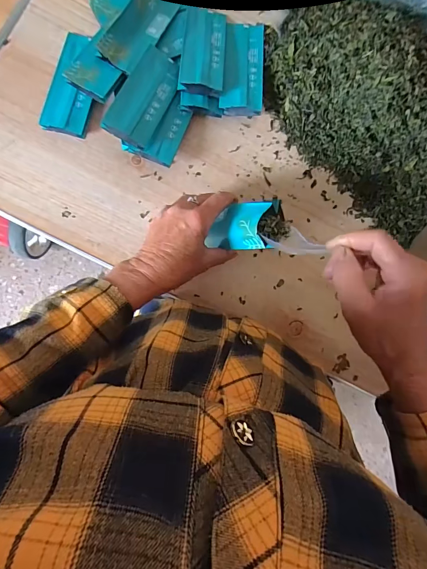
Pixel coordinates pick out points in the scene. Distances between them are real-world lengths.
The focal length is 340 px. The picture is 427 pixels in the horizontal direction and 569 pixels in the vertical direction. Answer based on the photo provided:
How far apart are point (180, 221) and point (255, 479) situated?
24.3 cm

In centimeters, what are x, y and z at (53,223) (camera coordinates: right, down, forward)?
(-20.1, -7.7, 43.1)

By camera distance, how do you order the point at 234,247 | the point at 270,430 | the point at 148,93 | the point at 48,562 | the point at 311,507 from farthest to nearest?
the point at 148,93
the point at 234,247
the point at 270,430
the point at 311,507
the point at 48,562

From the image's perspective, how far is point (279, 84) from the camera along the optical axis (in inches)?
17.80

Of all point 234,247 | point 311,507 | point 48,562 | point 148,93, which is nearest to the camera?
point 48,562

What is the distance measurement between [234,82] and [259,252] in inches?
8.61

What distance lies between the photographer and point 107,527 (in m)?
0.124

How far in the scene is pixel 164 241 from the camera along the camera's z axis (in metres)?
0.338

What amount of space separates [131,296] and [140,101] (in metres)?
0.249

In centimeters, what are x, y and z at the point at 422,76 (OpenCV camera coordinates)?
(21.2, -21.1, 34.9)

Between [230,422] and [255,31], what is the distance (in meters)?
0.507

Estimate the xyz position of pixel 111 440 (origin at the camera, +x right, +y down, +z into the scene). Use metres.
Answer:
(-0.048, 0.073, 0.160)

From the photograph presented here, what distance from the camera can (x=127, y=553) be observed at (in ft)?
0.389

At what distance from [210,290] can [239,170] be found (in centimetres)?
16.3

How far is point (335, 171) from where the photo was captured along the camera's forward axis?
0.458 m

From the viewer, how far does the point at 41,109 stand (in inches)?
17.22

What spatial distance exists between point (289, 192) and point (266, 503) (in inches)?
14.91

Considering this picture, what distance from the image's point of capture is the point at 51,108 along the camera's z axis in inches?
17.16

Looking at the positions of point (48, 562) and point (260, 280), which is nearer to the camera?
point (48, 562)

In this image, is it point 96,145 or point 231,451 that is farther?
point 96,145

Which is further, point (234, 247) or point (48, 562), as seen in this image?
point (234, 247)

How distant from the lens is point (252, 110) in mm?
438

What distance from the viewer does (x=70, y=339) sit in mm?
289
